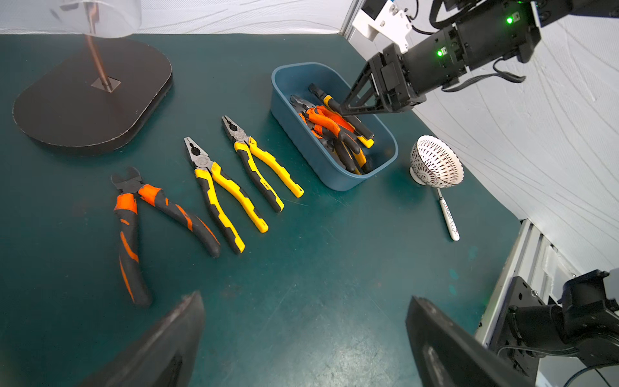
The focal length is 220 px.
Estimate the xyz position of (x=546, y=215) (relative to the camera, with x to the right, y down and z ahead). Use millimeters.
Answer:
(576, 64, 517)

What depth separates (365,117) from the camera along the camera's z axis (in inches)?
16.62

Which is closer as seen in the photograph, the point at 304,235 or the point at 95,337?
the point at 95,337

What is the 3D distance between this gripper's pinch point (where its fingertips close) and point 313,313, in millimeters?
200

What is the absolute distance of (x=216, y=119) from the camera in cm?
36.3

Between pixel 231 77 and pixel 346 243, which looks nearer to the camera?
pixel 346 243

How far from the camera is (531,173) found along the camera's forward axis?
508mm

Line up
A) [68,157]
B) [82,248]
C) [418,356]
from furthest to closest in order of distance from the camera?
[68,157], [82,248], [418,356]

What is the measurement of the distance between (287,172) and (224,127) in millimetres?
121

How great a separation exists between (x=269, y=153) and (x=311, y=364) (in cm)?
27.9

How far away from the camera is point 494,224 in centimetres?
48.4

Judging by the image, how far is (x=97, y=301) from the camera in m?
0.21

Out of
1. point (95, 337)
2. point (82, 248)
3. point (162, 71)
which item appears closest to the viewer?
point (95, 337)

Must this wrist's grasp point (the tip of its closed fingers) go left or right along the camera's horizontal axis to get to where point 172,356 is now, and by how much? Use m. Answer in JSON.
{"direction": "left", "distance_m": 0.047}

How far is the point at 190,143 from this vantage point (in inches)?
12.17

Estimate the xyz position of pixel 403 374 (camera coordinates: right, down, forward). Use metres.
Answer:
(0.123, 0.220, 0.272)

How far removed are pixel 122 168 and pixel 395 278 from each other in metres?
0.40

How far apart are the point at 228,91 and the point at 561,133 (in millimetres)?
683

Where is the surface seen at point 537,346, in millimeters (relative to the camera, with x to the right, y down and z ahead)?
(350, 225, 327)

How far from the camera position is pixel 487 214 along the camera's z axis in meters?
0.49

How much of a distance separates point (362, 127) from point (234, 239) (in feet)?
0.91

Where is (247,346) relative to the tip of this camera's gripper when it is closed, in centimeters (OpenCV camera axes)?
(-6.3, 11.0, 13.7)

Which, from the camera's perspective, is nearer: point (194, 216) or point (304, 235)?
point (194, 216)

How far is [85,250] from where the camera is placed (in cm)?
22.4

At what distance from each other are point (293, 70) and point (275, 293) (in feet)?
1.17

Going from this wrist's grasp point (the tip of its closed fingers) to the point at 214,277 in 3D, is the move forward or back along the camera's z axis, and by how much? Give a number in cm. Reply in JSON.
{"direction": "forward", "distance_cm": 15.7}

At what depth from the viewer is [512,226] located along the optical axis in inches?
19.84
